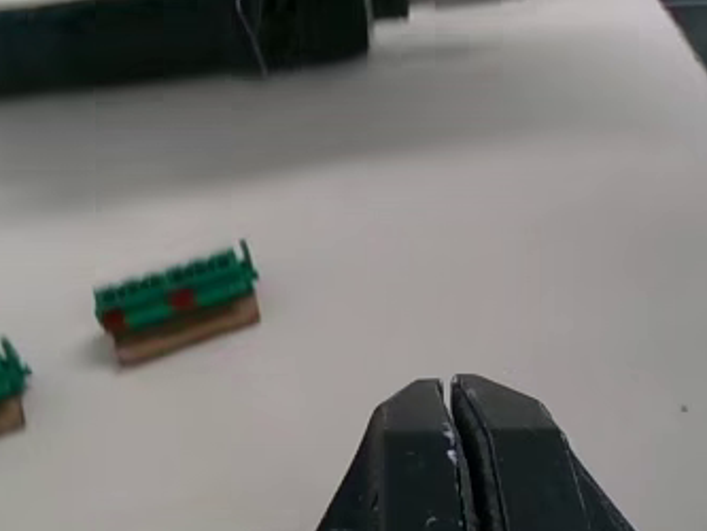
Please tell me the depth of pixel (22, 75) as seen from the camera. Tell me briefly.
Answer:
Pixel (22, 75) sits about 31.8 cm away.
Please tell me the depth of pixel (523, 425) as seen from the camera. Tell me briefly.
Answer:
Pixel (523, 425) sits about 7.6 cm away.
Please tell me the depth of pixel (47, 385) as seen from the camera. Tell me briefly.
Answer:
Pixel (47, 385) sits about 23.3 cm away.
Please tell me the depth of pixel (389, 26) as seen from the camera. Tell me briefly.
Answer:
Pixel (389, 26) sits about 33.2 cm away.
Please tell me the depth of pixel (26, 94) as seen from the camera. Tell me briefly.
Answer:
Pixel (26, 94) sits about 32.9 cm away.
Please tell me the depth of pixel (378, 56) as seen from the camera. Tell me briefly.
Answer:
Pixel (378, 56) sits about 31.9 cm away.
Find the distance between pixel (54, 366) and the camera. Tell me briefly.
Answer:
Its depth is about 23.7 cm.
